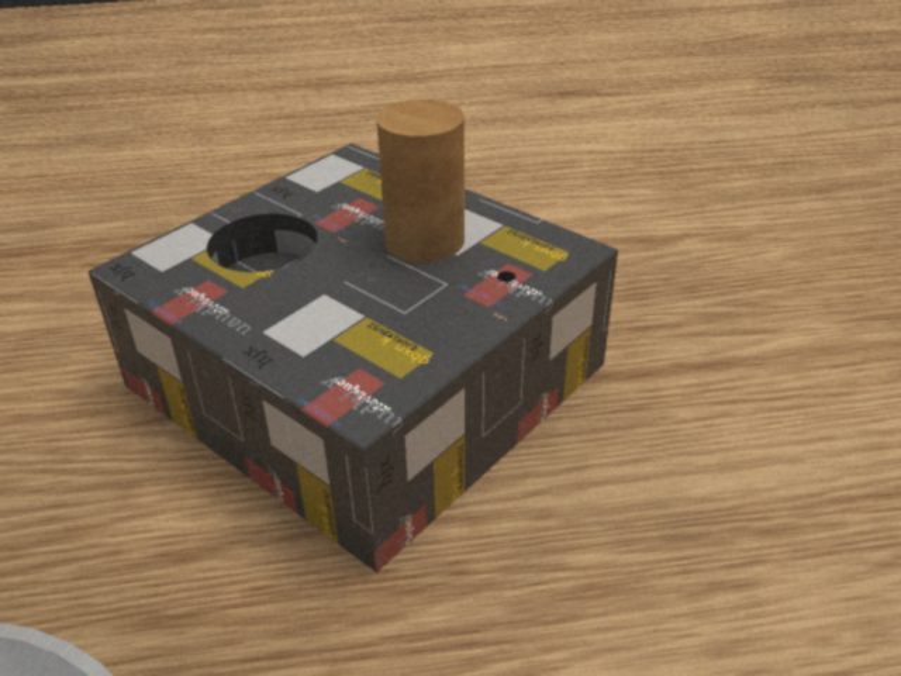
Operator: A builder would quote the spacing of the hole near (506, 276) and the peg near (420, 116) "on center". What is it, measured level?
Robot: ~0.030 meters
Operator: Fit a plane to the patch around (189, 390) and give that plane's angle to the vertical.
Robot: ~0 degrees
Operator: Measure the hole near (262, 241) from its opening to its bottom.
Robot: ~0.014 meters
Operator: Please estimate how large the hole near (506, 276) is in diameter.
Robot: ~0.005 meters
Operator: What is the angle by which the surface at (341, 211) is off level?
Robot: ~0 degrees
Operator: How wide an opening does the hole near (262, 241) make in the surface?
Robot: ~0.033 meters
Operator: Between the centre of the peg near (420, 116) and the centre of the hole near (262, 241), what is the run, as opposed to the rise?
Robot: ~0.048 meters
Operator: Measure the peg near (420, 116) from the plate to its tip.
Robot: ~0.039 meters
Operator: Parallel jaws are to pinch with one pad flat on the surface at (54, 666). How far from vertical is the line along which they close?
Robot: ~59 degrees
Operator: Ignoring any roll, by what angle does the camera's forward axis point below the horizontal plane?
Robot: ~38 degrees
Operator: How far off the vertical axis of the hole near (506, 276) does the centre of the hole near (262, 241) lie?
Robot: ~0.074 meters
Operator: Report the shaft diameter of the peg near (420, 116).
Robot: ~0.024 meters
